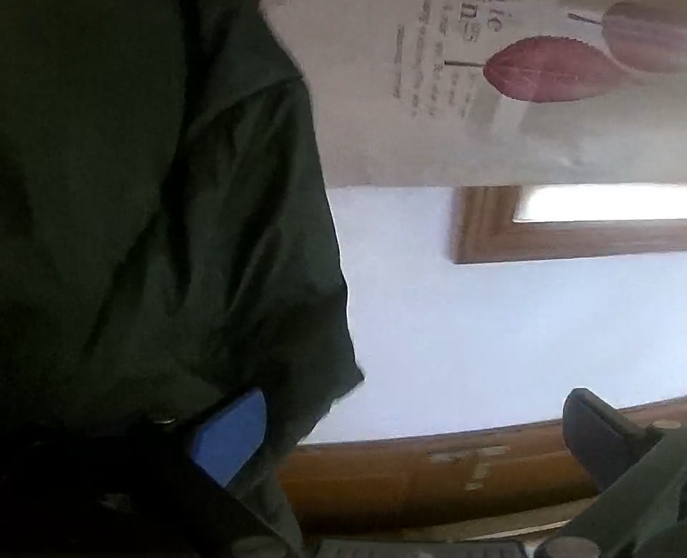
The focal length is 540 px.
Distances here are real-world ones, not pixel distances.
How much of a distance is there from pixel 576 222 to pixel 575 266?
4.33 inches

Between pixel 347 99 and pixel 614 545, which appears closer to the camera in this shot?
pixel 614 545

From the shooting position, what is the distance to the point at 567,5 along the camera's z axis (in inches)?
15.86

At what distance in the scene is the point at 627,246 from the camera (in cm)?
69.8

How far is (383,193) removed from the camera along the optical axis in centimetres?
64.1

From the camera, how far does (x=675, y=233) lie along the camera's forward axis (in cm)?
70.7

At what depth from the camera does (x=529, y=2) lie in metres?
0.40

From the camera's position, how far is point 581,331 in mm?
845

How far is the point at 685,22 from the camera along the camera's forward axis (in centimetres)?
39.7

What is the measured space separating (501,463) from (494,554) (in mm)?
1196

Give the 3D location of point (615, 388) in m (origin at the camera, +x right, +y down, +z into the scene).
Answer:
(0.551, 0.228, 0.979)

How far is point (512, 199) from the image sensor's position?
2.025 feet

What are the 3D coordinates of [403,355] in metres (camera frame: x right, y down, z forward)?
(0.096, 0.123, 0.857)

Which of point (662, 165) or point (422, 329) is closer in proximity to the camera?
point (662, 165)

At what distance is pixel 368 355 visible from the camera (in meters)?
0.85

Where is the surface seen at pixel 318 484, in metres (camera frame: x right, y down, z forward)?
(-0.066, 0.466, 1.161)

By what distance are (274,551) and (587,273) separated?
791 millimetres

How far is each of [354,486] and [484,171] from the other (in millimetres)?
872

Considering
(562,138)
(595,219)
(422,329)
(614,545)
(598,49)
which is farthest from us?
(422,329)

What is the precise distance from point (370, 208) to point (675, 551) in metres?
0.61

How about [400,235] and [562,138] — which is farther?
[400,235]

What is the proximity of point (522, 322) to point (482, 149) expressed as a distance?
380 mm

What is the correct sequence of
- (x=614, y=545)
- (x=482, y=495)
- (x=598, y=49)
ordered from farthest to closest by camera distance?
(x=482, y=495), (x=598, y=49), (x=614, y=545)
